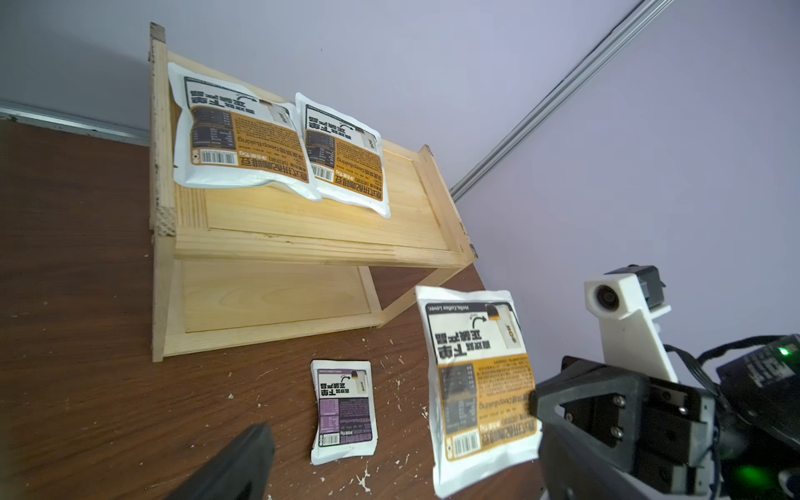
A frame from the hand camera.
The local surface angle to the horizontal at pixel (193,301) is 3°.
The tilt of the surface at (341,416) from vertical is 88°.
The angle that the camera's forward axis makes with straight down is 51°.
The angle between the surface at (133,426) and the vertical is 90°.
